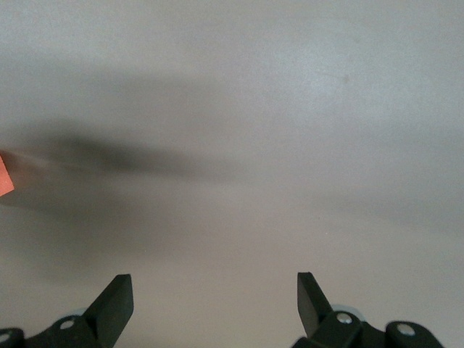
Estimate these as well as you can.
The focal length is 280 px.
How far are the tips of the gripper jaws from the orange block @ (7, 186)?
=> roughly 0.374 m
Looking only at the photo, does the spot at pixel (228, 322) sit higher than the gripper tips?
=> no
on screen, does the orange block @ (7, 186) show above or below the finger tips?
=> above
